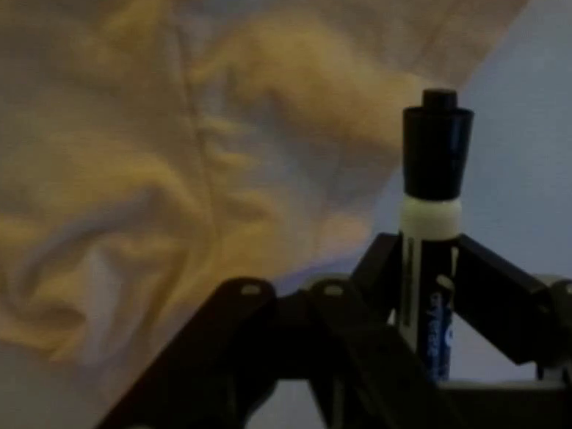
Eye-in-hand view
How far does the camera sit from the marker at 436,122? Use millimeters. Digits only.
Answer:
138
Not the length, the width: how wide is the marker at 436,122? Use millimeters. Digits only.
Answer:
16
